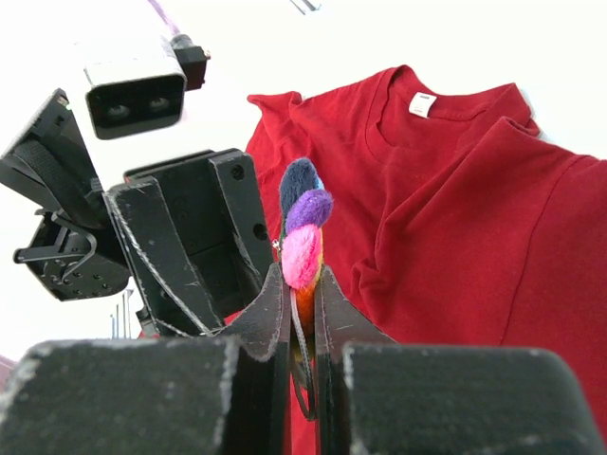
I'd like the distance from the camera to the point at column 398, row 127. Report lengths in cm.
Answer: 35.9
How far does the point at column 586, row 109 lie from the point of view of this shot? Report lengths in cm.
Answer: 23.6
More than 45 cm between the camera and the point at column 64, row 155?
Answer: no
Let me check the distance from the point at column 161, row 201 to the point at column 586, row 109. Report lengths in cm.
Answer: 26.4
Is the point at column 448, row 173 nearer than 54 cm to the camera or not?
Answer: yes
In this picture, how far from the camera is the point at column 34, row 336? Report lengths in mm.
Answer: 823
